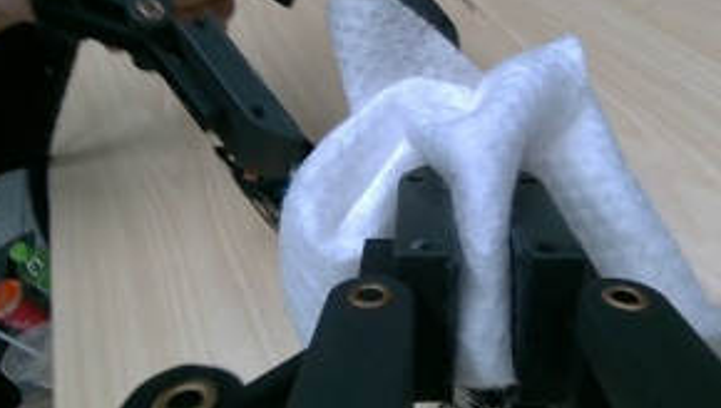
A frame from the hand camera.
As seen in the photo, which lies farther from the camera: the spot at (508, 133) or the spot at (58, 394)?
spot at (58, 394)
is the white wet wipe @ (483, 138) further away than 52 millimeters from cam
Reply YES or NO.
YES
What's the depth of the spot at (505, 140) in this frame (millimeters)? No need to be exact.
81
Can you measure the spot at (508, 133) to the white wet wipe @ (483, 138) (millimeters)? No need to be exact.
4
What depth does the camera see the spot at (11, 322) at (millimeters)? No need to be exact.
1076
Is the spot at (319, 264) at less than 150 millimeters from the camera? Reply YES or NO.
YES
